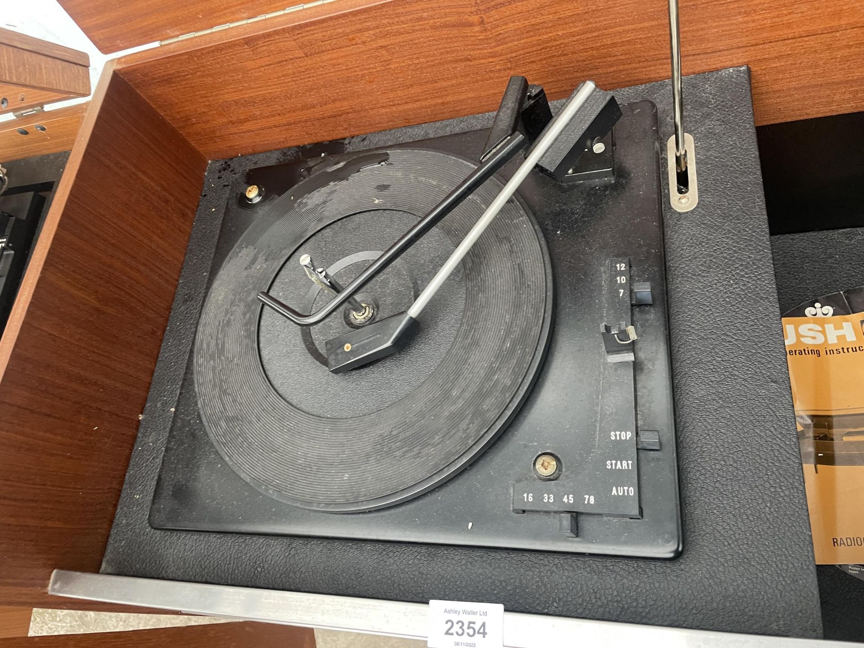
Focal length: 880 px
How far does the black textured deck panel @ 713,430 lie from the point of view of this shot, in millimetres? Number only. 542
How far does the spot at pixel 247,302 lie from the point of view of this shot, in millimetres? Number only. 662
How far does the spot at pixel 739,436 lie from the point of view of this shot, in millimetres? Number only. 537
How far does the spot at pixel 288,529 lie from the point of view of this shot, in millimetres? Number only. 582
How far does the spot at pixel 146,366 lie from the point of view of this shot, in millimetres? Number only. 723
